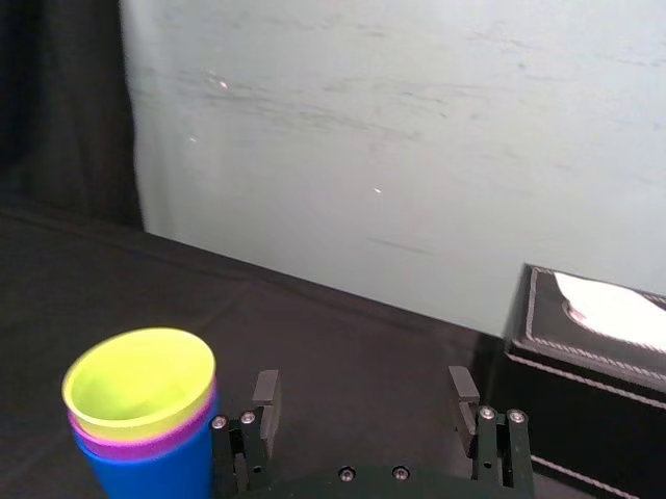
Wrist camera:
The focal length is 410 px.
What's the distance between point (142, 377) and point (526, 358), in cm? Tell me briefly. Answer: The real-world distance between point (142, 377) and point (526, 358) is approximately 22.1 centimeters.
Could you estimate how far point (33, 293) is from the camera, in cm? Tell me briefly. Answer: The distance between the lens and point (33, 293) is 42.1 centimeters.
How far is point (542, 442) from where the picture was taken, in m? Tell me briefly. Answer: The z-distance from the camera to point (542, 442) is 0.264 meters.
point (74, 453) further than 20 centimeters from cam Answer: Yes.
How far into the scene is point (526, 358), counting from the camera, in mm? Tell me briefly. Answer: Relative to the camera, point (526, 358) sits at a depth of 246 millimeters.
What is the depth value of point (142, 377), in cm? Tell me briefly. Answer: Point (142, 377) is at a depth of 22.0 centimeters.
